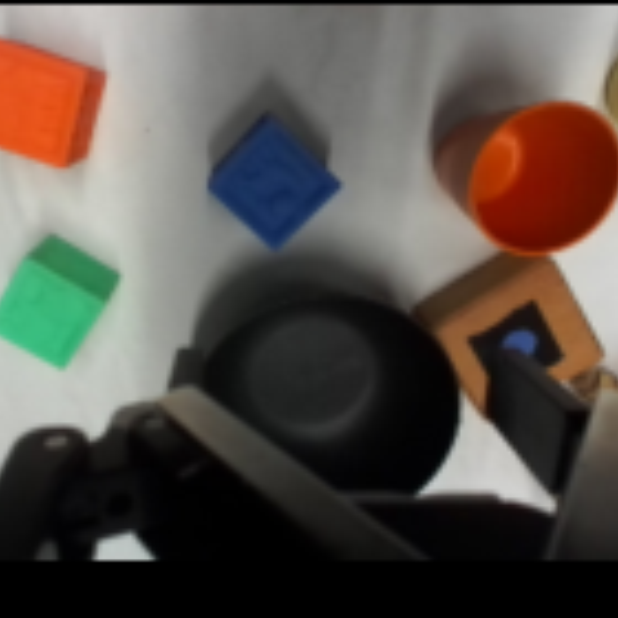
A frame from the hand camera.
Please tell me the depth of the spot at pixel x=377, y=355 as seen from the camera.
400 millimetres
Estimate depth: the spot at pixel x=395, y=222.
371 millimetres
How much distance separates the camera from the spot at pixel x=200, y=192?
345 millimetres
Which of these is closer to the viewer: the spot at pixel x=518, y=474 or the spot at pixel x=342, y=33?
the spot at pixel x=342, y=33
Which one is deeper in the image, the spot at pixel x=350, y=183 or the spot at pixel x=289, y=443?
the spot at pixel x=289, y=443
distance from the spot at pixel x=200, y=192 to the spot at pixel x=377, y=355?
173 millimetres
